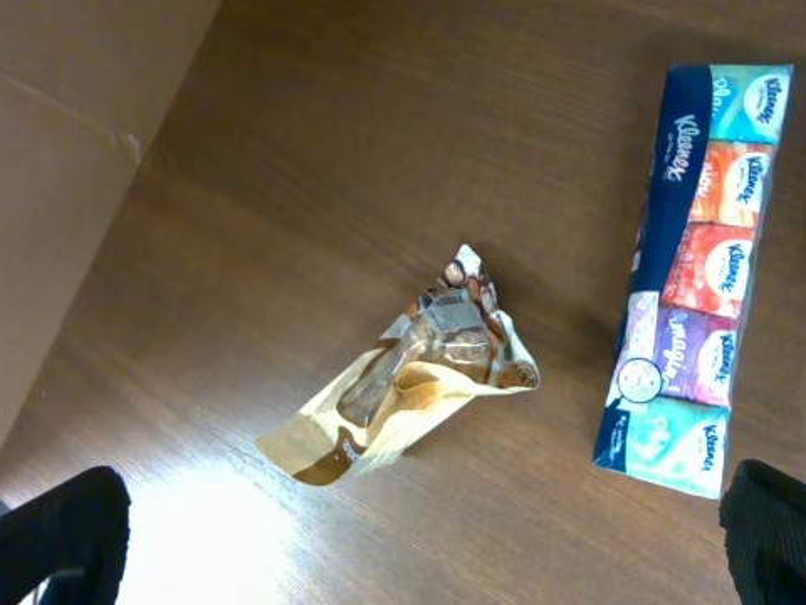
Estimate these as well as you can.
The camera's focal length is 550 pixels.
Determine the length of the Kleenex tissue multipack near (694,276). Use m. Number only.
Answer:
0.264
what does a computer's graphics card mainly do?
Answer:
renders images for the display
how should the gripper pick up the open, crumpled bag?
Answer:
gently, keeping the open side up
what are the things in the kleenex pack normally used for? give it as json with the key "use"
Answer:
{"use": "wiping or blowing your nose"}
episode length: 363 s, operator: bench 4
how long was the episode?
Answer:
363 s
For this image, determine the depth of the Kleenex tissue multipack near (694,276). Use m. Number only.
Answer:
0.330
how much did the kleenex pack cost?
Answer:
i can't tell the price from the photo.
